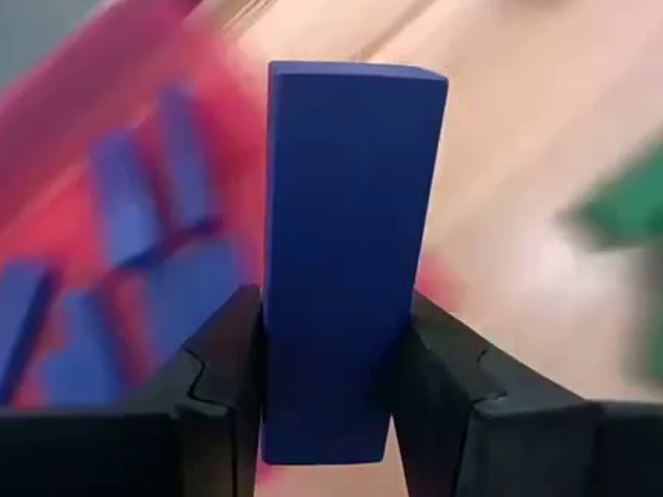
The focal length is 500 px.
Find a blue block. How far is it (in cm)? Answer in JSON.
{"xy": [356, 113], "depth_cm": 6.7}
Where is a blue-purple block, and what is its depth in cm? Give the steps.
Pixel: (82, 373)
Edge pixels: (51, 352), (119, 342)
Span in pixels = sqrt((119 - 51)^2 + (352 - 342)^2) = 69 px
Actual span: about 3.3 cm
Depth = focal length * actual span / span in pixels = 500 * 3.3 / 69 = 23.9 cm
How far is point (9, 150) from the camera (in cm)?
23.6
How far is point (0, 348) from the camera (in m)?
0.241
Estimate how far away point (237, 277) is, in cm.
22.9
